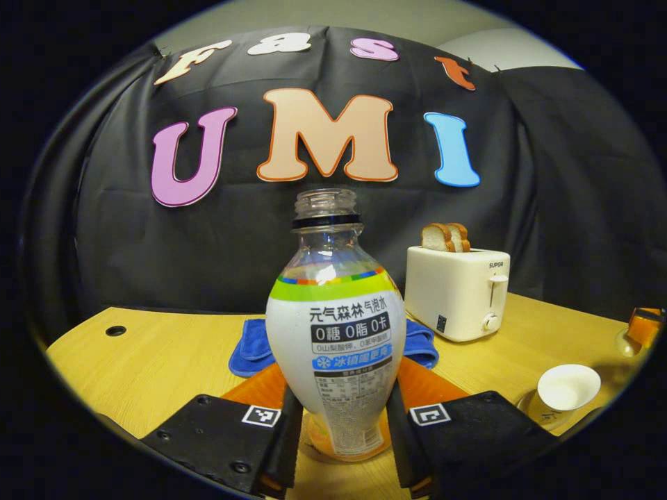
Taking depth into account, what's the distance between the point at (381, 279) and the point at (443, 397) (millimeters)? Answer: I get 71 mm.
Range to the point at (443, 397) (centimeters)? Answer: Close to 7.0 cm.
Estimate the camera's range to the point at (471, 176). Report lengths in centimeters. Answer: Depth: 62.2 cm.
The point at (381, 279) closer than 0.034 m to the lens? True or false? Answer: False.
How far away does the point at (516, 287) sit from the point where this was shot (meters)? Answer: The point at (516, 287) sits about 0.681 m away.
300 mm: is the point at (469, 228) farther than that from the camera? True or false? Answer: True.
